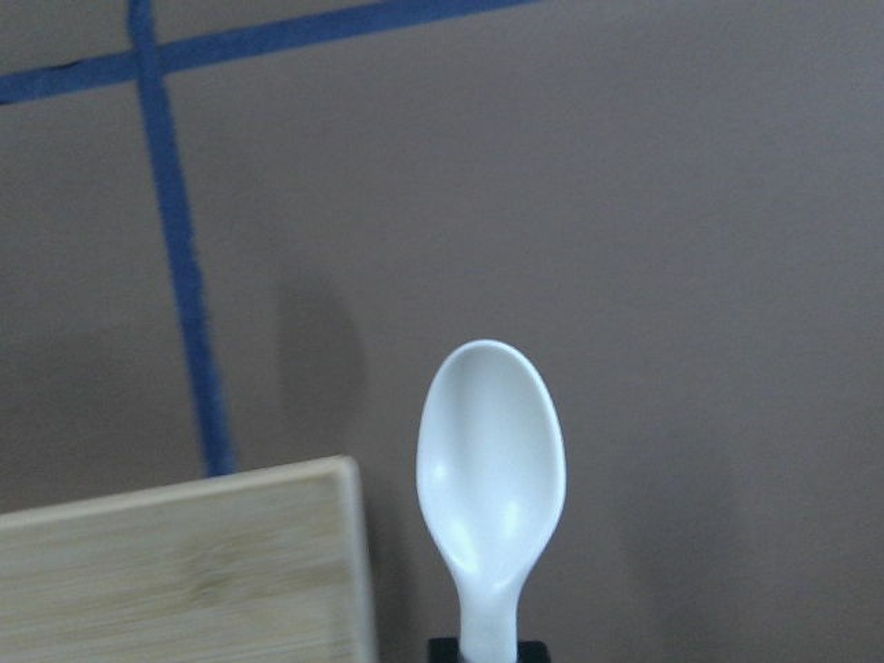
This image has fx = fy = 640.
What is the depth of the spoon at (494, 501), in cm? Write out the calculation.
Actual span ≈ 3.5 cm
Edges: (419, 501), (562, 501)
Span in pixels = 562 - 419 = 143 px
Depth = focal length · actual span / span in pixels = 640 · 3.5 / 143 = 15.7 cm
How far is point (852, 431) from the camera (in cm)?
22.3
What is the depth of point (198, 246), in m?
0.211
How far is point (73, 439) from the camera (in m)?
0.206
